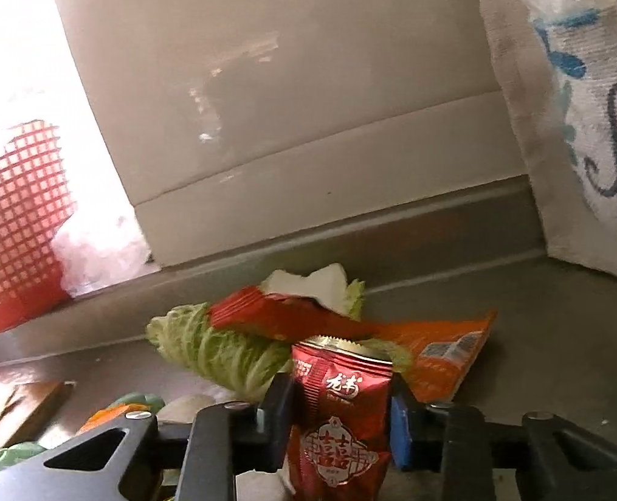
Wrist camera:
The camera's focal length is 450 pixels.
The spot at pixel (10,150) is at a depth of 34.1cm.
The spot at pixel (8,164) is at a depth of 34.3cm.
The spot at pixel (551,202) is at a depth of 23.3cm.
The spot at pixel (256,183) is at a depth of 31.8cm.
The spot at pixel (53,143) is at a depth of 38.6cm.
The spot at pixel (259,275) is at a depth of 32.9cm.
